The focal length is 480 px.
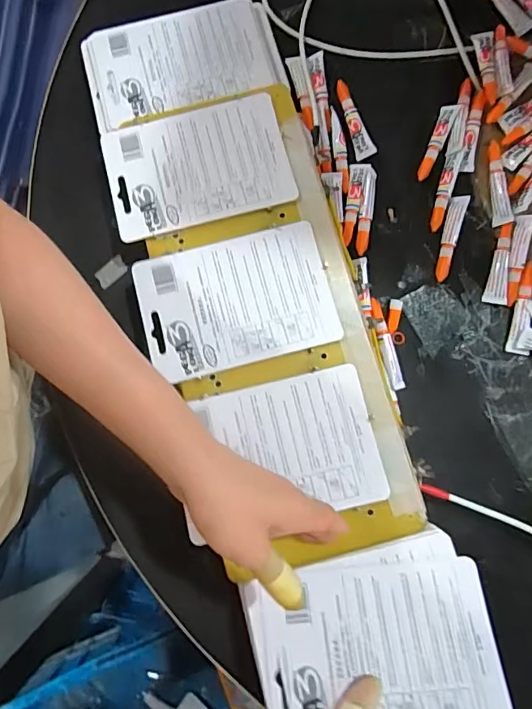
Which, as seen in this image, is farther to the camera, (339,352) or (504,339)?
(504,339)

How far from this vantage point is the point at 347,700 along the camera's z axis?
369mm

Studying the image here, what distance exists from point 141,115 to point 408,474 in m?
0.41

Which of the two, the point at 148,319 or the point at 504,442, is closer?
the point at 148,319

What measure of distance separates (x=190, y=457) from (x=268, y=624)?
0.590 ft

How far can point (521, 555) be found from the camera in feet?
1.45

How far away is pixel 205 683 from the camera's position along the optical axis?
28.26 inches

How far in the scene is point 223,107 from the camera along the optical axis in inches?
16.63

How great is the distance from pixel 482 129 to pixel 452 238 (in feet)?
0.39

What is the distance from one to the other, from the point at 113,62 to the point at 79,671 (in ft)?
2.27

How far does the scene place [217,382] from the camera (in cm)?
41.0

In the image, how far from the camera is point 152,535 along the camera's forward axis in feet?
1.50

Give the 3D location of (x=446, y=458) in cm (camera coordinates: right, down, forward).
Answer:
(16.3, 8.9, 46.5)

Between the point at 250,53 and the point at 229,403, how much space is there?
1.146 ft

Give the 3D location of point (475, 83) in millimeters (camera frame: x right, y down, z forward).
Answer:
(214, -284, 474)

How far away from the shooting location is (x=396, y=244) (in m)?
0.47

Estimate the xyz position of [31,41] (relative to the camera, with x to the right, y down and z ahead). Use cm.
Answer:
(-35.6, -47.5, 64.1)

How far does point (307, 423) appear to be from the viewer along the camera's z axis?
41.2 cm

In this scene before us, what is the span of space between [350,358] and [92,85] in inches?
14.67

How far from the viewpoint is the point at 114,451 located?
45.9cm

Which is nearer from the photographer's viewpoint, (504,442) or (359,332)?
(359,332)
